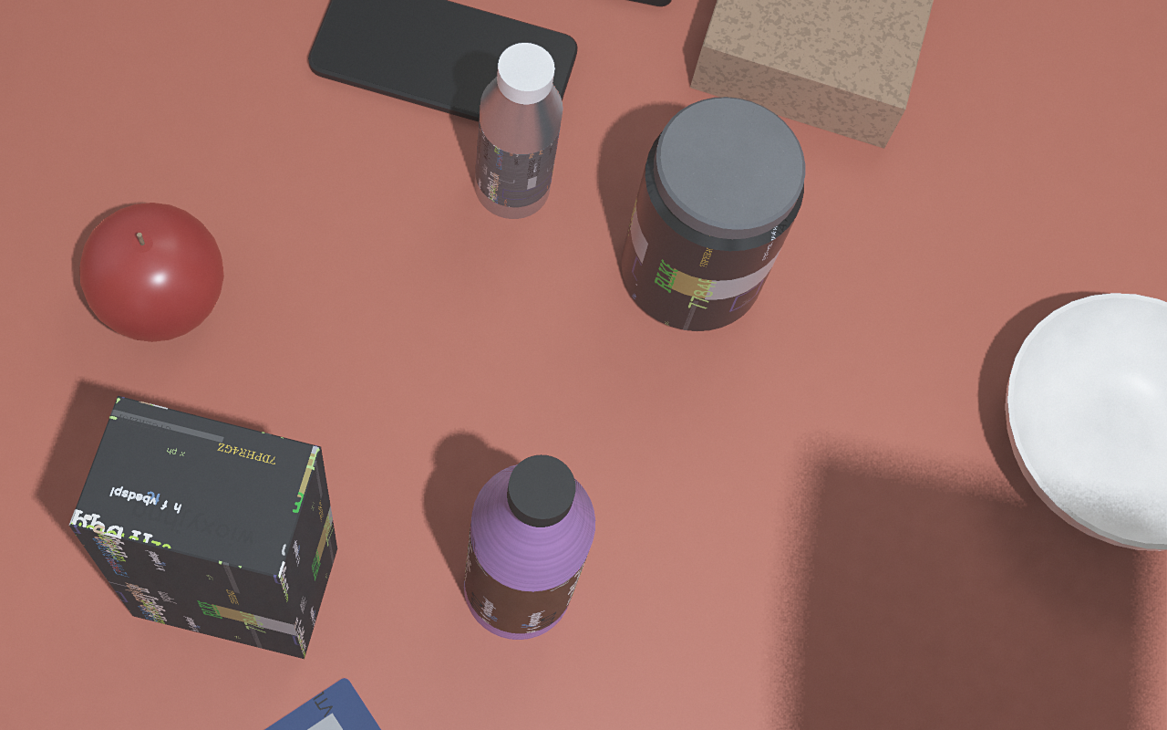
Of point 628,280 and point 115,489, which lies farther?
point 628,280

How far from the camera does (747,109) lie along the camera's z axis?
84.1 cm

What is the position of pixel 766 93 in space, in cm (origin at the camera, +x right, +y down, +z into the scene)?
(11.3, -16.8, 97.8)

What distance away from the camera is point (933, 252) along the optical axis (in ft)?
3.182

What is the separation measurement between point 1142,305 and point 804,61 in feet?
0.802

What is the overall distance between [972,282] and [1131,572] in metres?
0.195

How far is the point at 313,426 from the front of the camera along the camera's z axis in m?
0.888

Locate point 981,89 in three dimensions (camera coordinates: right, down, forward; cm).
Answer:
(25.6, -17.7, 101.9)

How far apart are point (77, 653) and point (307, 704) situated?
0.123m

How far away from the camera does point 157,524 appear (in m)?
0.686

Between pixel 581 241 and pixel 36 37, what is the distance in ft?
1.164

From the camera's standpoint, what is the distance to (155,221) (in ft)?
2.792

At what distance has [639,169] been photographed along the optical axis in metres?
0.972

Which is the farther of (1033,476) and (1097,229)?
(1097,229)

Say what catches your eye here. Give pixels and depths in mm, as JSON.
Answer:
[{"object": "box", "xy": [210, 526], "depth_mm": 688}]

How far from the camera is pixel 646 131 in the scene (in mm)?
982

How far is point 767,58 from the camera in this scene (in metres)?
0.954

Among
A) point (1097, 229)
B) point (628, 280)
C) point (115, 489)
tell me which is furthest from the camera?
point (1097, 229)
